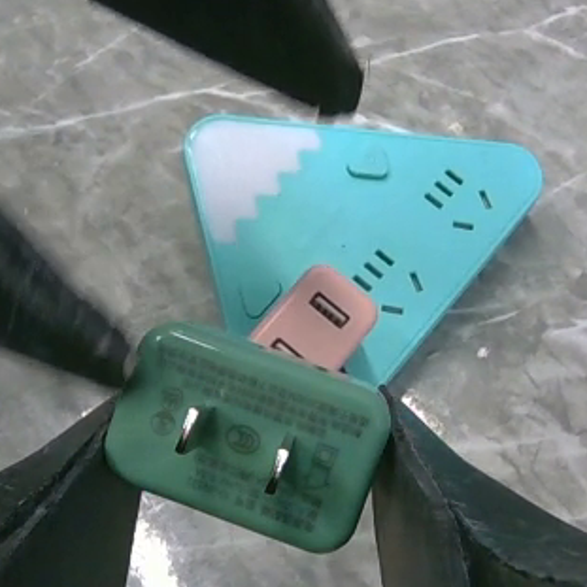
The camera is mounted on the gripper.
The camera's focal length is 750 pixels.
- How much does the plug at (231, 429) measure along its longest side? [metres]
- About 0.040 m.
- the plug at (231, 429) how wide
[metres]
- About 0.027 m.
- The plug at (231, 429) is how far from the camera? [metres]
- About 0.112 m.
